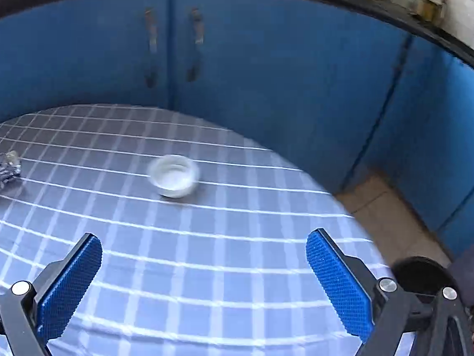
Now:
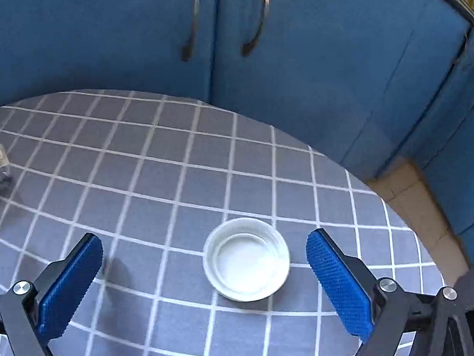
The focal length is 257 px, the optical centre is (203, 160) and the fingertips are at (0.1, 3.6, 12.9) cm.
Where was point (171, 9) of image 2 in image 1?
[136, 52]
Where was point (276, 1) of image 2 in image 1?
[212, 40]
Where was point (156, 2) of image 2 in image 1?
[124, 47]
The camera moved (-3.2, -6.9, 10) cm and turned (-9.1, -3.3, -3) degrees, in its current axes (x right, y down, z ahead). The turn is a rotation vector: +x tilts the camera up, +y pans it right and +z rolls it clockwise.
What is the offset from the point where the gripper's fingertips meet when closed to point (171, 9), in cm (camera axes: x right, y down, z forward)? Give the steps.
In image 1: (136, 52)
Lens distortion: too large to triangulate
Depth by eye ≈ 18.9 cm
Right of the camera ≈ -2.7 cm
Down from the camera ≈ -12.8 cm
From the fingertips = (right, down, depth) − fingertips = (-2.7, -12.8, 18.9) − (0.1, 3.6, 12.9) = (-2.8, -16.4, 6.0) cm
If I closed now, would that point be between the fingertips? no
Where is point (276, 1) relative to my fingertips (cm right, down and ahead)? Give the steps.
In image 1: (212, 40)
Lens distortion: too large to triangulate
Depth by eye ≈ 20.8 cm
Right of the camera ≈ 7.1 cm
Down from the camera ≈ -15.5 cm
From the fingertips = (right, down, depth) − fingertips = (7.1, -15.5, 20.8) − (0.1, 3.6, 12.9) = (7.0, -19.1, 7.9) cm
If I closed now, would that point be between the fingertips? no
